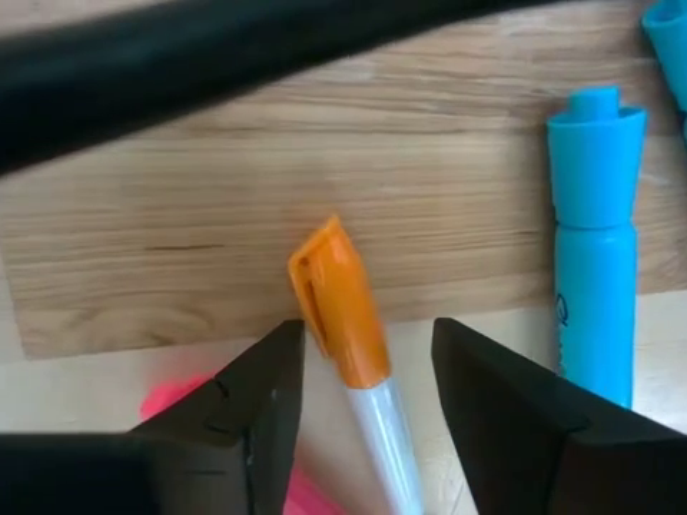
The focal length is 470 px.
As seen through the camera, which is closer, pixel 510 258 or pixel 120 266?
pixel 120 266

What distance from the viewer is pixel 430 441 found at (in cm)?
12.9

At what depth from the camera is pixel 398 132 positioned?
9.9cm

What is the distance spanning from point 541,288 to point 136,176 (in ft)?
0.330

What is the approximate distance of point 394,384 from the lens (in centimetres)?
11.6

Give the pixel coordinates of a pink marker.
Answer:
(162, 399)

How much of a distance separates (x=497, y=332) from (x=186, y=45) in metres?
0.099

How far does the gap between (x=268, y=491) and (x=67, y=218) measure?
0.204 feet

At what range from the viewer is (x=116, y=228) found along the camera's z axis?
9.0cm

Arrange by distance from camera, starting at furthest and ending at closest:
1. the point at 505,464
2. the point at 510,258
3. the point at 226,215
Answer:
1. the point at 510,258
2. the point at 226,215
3. the point at 505,464

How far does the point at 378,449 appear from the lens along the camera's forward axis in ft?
0.389

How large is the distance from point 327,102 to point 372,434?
0.260 ft

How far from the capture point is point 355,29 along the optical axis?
9.0 cm

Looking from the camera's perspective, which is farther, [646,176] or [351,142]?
[646,176]

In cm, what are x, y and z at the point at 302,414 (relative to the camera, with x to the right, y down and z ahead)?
(-1.0, 3.9, 11.6)

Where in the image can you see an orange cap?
(348,322)

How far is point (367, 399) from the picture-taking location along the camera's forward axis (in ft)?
0.354

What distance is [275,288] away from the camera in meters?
0.103

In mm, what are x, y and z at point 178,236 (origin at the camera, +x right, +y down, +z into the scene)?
(-34, -4, 94)
